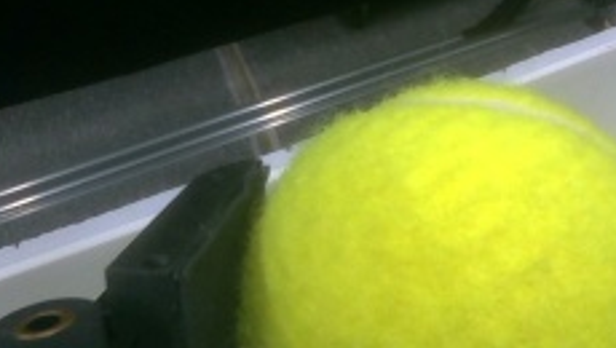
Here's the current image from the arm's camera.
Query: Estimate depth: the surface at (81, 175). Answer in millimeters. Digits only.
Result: 1220
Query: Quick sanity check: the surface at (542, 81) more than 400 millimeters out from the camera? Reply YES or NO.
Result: NO
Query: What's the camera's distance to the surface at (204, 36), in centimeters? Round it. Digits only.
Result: 121
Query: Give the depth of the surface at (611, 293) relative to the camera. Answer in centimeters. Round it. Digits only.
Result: 7
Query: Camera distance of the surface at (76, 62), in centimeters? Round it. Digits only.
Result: 116
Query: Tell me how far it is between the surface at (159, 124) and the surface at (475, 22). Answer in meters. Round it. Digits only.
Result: 0.76
